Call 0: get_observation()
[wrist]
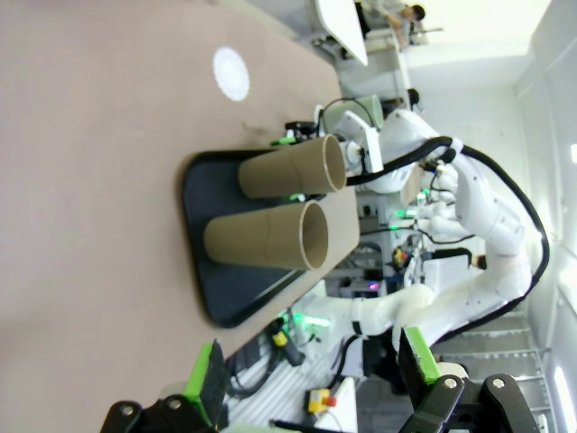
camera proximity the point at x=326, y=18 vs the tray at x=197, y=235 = tray at x=197, y=235
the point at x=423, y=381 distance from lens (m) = 0.094
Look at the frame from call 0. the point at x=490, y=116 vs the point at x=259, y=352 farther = point at x=490, y=116
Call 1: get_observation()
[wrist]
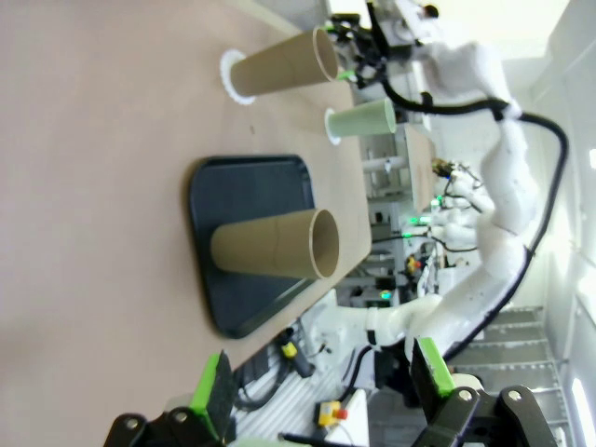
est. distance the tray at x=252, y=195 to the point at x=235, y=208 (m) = 0.047
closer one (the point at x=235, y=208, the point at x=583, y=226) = point at x=235, y=208
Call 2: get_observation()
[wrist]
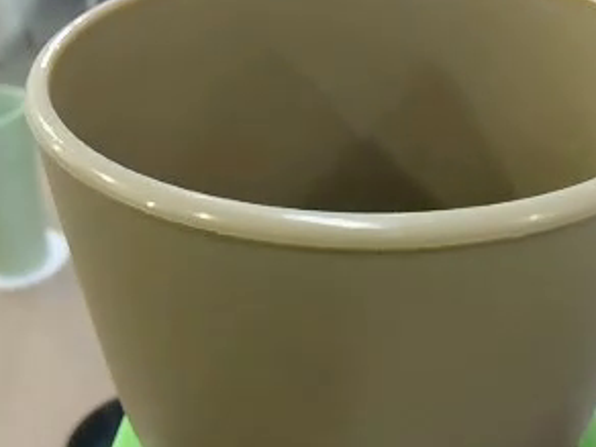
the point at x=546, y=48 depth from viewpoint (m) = 0.103
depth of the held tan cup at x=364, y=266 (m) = 0.059
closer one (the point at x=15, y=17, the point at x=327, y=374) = point at x=327, y=374
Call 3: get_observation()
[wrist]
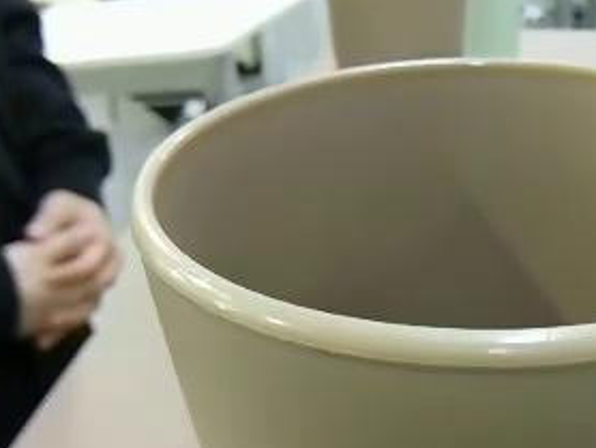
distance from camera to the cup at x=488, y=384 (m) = 0.057
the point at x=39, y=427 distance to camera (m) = 0.354
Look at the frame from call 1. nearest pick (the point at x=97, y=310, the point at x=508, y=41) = point at x=97, y=310
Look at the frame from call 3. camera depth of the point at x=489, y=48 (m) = 0.794
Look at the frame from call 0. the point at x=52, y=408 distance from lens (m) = 0.227
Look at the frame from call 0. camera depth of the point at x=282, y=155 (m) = 0.480
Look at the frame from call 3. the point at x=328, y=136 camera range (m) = 0.115
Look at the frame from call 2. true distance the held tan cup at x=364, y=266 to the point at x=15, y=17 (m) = 3.874
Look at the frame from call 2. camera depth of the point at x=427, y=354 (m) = 0.066
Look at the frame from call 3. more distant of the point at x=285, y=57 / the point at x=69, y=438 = point at x=285, y=57
